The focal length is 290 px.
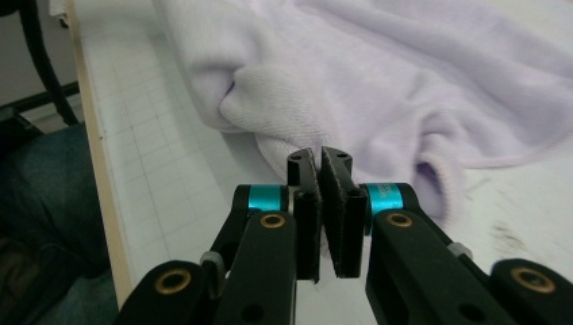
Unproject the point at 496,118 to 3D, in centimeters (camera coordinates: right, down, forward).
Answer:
(16.7, -3.5, 23.2)

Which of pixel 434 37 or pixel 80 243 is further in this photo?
pixel 80 243

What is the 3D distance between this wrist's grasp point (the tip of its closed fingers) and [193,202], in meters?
0.12

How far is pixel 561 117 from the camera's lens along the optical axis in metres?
0.20

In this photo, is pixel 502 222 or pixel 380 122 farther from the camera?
pixel 380 122

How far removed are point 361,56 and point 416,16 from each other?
0.10 meters

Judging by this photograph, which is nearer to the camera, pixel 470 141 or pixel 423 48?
pixel 470 141

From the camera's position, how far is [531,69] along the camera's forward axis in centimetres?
23.5

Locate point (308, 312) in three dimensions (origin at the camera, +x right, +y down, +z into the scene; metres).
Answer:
(0.012, 0.081, 0.159)

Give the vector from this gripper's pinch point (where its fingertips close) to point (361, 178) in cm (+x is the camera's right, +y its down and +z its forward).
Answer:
(4.4, 0.5, 9.3)

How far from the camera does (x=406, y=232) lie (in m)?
0.06

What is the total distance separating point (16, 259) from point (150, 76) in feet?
0.73

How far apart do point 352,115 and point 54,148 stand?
1.205 feet

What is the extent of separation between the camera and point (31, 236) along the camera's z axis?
1.014ft

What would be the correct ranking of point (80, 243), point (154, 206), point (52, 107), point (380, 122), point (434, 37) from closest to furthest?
1. point (154, 206)
2. point (380, 122)
3. point (434, 37)
4. point (80, 243)
5. point (52, 107)

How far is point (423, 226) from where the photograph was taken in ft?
0.22

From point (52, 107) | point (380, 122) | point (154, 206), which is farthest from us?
point (52, 107)

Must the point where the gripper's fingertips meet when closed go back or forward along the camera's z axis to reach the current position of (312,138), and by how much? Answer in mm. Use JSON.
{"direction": "forward", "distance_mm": 47}

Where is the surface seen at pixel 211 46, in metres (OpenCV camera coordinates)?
(-0.049, -0.076, 0.193)

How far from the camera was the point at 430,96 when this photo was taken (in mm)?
250

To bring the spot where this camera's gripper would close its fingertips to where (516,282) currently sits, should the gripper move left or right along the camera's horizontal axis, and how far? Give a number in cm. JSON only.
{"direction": "right", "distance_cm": 3.2}

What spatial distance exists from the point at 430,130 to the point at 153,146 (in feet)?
0.73

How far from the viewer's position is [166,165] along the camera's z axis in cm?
22.7

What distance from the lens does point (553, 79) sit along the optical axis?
233 mm

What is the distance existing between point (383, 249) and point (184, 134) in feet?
0.70

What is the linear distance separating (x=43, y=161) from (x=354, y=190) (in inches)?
16.46

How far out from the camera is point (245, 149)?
0.757 ft
